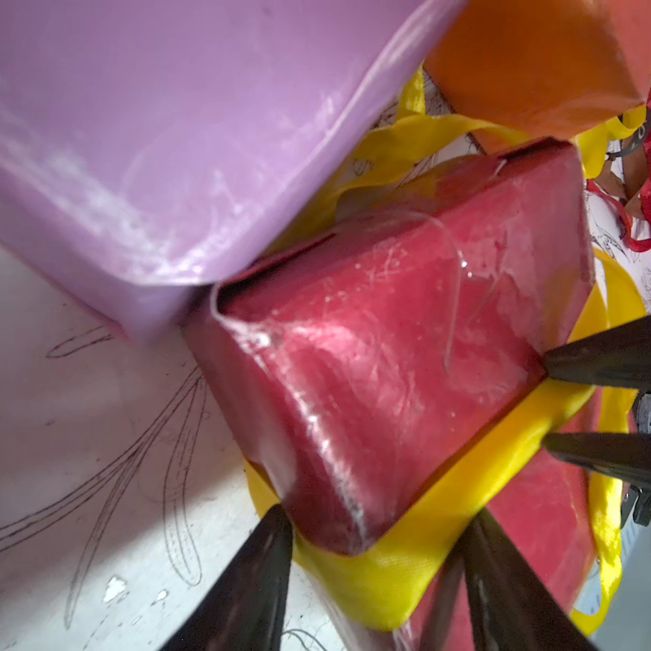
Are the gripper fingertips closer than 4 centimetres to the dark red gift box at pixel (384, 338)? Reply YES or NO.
NO
